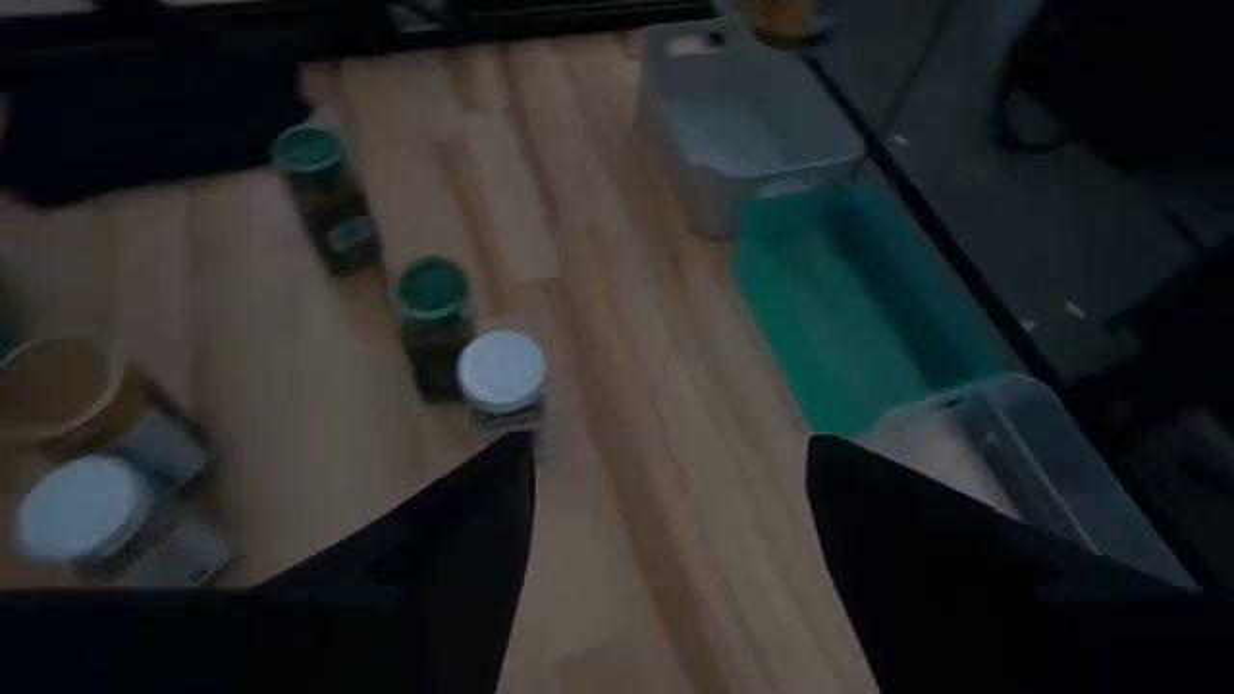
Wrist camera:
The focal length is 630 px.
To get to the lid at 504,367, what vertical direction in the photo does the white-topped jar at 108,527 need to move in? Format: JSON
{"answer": "up"}
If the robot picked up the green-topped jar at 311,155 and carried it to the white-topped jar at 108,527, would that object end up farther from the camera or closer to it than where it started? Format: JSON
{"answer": "closer"}
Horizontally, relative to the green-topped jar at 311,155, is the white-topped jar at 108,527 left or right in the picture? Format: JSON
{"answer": "left"}
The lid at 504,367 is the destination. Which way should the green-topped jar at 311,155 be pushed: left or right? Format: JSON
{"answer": "right"}
